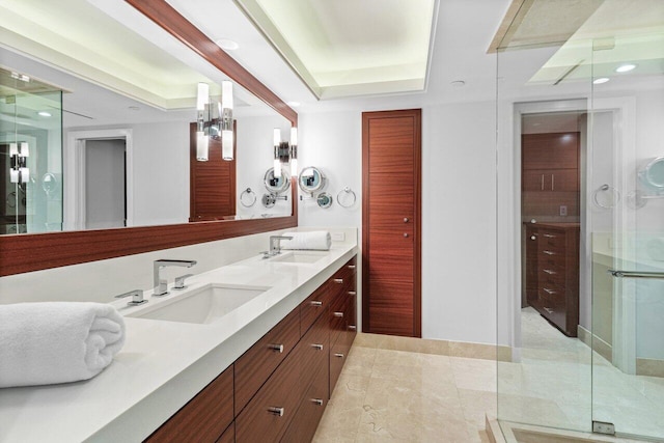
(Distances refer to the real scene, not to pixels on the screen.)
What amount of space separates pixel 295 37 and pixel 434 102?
4.09 ft

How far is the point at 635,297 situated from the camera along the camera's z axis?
1.76m

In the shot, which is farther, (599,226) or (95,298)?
(599,226)

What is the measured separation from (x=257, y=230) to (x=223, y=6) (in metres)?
1.42

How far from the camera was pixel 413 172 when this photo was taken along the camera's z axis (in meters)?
2.90

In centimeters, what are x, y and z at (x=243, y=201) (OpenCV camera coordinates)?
(-63, -14, 236)

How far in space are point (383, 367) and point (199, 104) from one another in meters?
2.22

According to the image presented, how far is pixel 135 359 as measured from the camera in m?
0.74

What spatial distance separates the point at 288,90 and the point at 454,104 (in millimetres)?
1414

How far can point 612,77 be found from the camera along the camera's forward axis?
5.54ft

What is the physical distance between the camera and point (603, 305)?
1825 mm

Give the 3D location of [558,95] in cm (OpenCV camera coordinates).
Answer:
(129, -72, 188)

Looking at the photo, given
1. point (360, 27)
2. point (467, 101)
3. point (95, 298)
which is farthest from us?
point (467, 101)

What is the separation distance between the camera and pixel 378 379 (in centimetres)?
240

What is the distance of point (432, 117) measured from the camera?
9.42ft

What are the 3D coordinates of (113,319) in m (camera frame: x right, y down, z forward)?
(-0.46, 0.21, 0.70)

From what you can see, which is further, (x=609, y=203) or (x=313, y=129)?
(x=313, y=129)

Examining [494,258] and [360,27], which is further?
[494,258]

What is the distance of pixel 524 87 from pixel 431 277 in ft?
5.30

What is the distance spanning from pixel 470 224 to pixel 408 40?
5.05 ft

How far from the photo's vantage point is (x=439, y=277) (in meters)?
2.90

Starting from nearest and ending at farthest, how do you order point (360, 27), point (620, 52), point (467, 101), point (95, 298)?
point (95, 298) → point (620, 52) → point (360, 27) → point (467, 101)

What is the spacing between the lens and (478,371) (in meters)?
2.53
